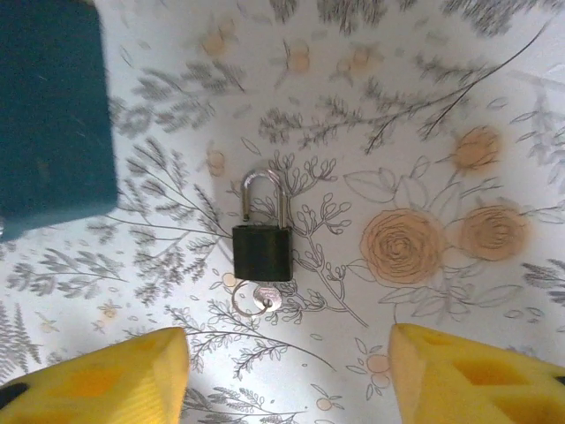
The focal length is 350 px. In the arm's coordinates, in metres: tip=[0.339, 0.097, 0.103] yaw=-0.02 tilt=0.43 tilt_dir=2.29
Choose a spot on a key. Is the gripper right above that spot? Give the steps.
Key: pixel (257, 301)
Spot straight below the gripper: (338, 258)
Offset right in the picture ≈ -0.046 m
Offset up in the picture ≈ -0.029 m
Picture right, in the arm's axes = (cos(yaw), sin(yaw)) = (cos(-0.02), sin(-0.02)) = (1.000, -0.020)
Picture up, in the arm's axes = (-sin(yaw), cos(yaw)) = (0.020, 1.000)
Move = offset right × picture right + offset up × picture up = -0.046 × (1.000, -0.020) + (-0.029) × (0.020, 1.000) = (-0.047, -0.028) m
Goal = tip + move = (0.339, 0.097) + (-0.047, -0.028) = (0.292, 0.069) m
Length of the move = √((-0.047)² + (-0.028)²) = 0.055 m
Lined up (within 0.02 m)? 0.055 ≥ 0.02, so no
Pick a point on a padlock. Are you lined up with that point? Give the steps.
Padlock: pixel (262, 251)
Spot straight below the gripper: (338, 258)
Offset right in the picture ≈ -0.037 m
Offset up in the picture ≈ 0.005 m
Picture right, in the arm's axes = (cos(yaw), sin(yaw)) = (cos(-0.02), sin(-0.02)) = (1.000, -0.020)
Picture up, in the arm's axes = (-sin(yaw), cos(yaw)) = (0.020, 1.000)
Move = offset right × picture right + offset up × picture up = -0.037 × (1.000, -0.020) + 0.005 × (0.020, 1.000) = (-0.037, 0.006) m
Goal = tip + move = (0.339, 0.097) + (-0.037, 0.006) = (0.302, 0.103) m
Length of the move = √((-0.037)² + 0.006²) = 0.037 m
Lined up (within 0.02 m)? 0.037 ≥ 0.02, so no
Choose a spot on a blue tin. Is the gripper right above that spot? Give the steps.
Blue tin: pixel (53, 115)
Spot straight below the gripper: (338, 258)
Offset right in the picture ≈ -0.134 m
Offset up in the picture ≈ 0.075 m
Picture right, in the arm's axes = (cos(yaw), sin(yaw)) = (cos(-0.02), sin(-0.02)) = (1.000, -0.020)
Picture up, in the arm's axes = (-sin(yaw), cos(yaw)) = (0.020, 1.000)
Move = offset right × picture right + offset up × picture up = -0.134 × (1.000, -0.020) + 0.075 × (0.020, 1.000) = (-0.133, 0.078) m
Goal = tip + move = (0.339, 0.097) + (-0.133, 0.078) = (0.206, 0.175) m
Length of the move = √((-0.133)² + 0.078²) = 0.154 m
Lined up (within 0.02 m)? 0.154 ≥ 0.02, so no
